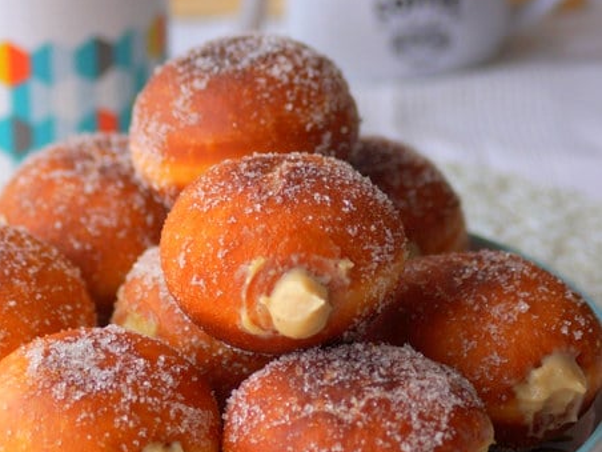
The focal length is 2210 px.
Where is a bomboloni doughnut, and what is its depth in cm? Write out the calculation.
Pixel: (356, 443)
Opposite edges: (223, 443), (489, 443)
Size in pixels = 489 − 223 = 266 px
Real size ≈ 6.4 cm
Distance = focal length × real size ÷ size in pixels = 2210 × 6.4 ÷ 266 = 53.2 cm
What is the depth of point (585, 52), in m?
0.876
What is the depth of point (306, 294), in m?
0.527
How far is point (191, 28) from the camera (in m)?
0.880
